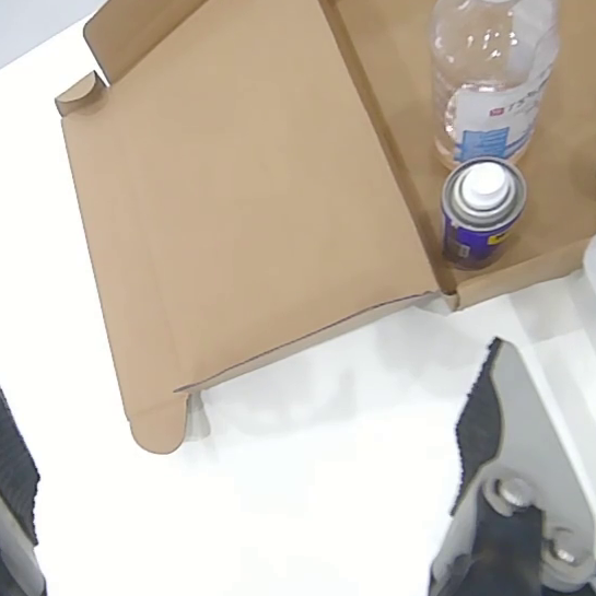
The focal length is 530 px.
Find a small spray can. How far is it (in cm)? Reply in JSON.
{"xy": [483, 197], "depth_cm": 28.0}
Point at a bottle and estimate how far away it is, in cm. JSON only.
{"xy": [492, 32], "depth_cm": 24.7}
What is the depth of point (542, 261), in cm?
30.1
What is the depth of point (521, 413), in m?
0.100
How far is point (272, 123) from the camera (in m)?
0.390
